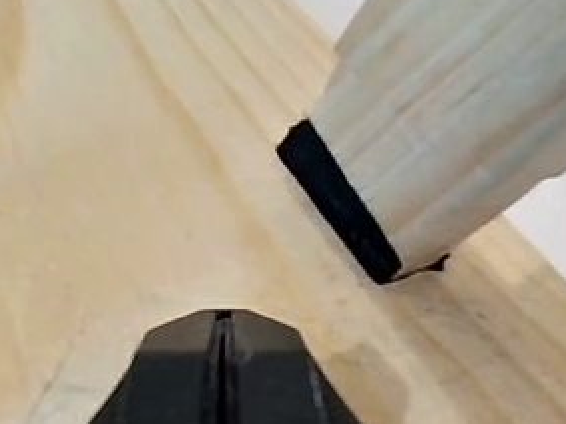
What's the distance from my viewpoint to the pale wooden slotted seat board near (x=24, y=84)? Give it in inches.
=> 5.9
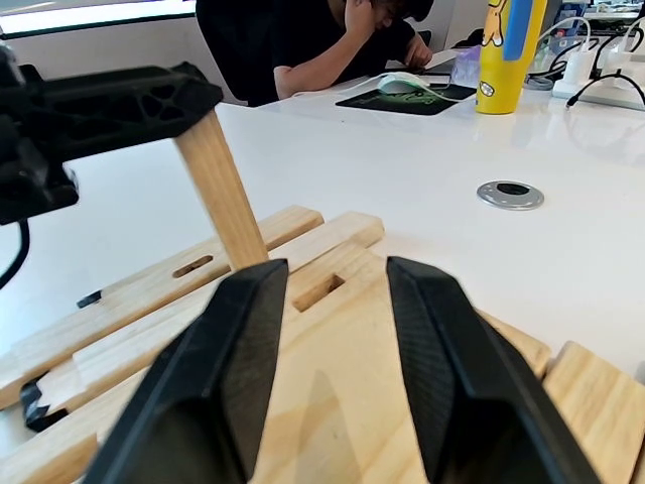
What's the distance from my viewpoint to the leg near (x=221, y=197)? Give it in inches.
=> 6.5
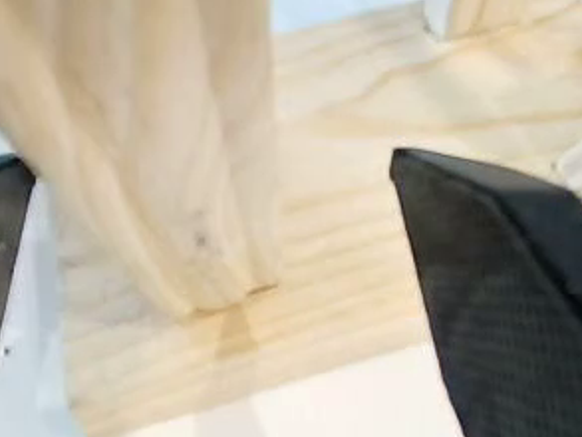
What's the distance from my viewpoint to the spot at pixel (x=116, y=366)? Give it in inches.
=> 7.6
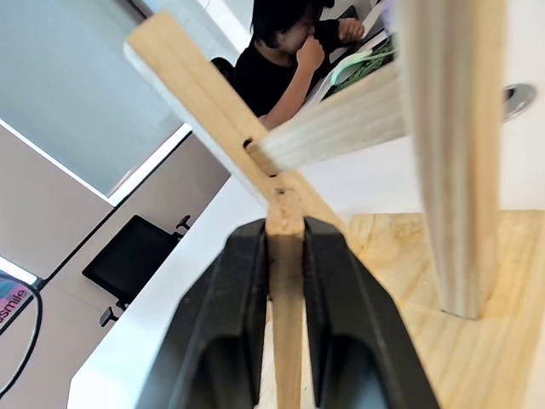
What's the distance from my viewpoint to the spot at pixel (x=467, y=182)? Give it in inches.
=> 3.2
